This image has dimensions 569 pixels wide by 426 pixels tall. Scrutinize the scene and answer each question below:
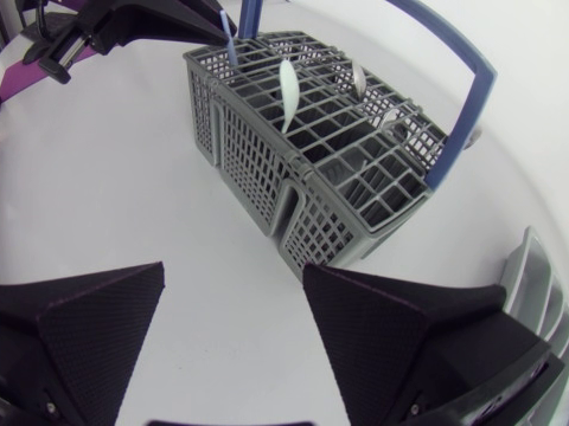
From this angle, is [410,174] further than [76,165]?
No

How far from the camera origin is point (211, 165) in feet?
0.934

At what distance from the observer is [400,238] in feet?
0.935

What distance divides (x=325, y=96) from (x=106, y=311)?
0.628 feet

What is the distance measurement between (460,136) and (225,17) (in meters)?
0.165

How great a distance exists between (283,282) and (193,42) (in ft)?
0.678

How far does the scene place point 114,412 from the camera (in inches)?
2.20

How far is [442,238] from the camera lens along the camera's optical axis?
0.977ft

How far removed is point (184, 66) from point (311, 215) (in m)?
0.380

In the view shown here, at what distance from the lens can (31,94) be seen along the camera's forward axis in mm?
308

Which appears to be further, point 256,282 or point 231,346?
point 256,282

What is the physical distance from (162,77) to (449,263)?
0.494 meters

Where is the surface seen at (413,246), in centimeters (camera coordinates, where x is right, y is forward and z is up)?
(14.8, 28.3, -3.9)

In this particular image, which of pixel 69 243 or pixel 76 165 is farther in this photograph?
pixel 76 165

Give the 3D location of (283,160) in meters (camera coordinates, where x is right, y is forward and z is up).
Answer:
(0.000, 0.168, 0.033)

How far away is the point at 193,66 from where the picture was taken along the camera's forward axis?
19.6 cm

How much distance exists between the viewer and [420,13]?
3.95 inches

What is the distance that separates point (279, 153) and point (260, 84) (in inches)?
2.58

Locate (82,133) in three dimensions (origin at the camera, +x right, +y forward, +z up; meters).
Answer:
(-0.271, 0.280, 0.109)

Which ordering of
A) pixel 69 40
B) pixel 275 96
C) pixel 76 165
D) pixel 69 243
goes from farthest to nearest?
1. pixel 76 165
2. pixel 69 243
3. pixel 275 96
4. pixel 69 40

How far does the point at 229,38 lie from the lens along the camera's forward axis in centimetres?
14.8

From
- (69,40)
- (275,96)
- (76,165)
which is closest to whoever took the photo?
(69,40)

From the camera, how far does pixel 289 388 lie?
0.189 m
